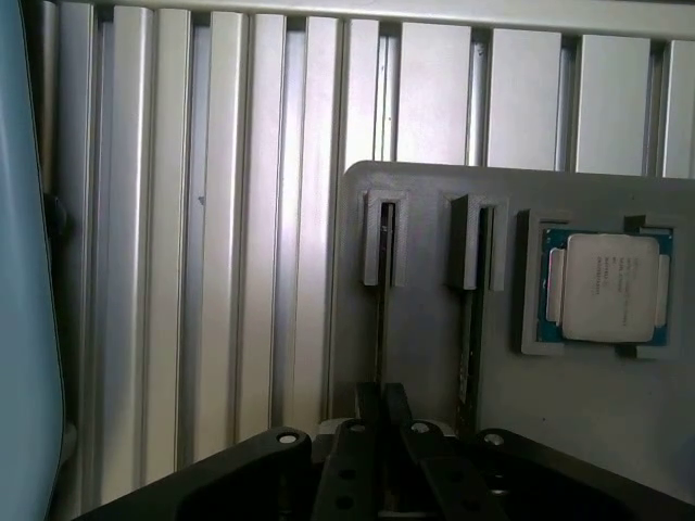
depth at the spot at (370, 73): 18 cm
the spot at (659, 305) depth (from camera): 17 cm
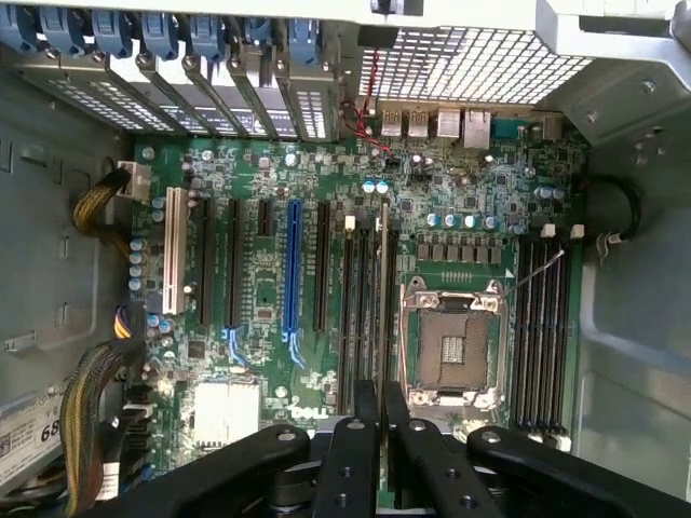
depth at the spot at (549, 353): 30 cm
the spot at (67, 55) depth (from camera): 19 cm
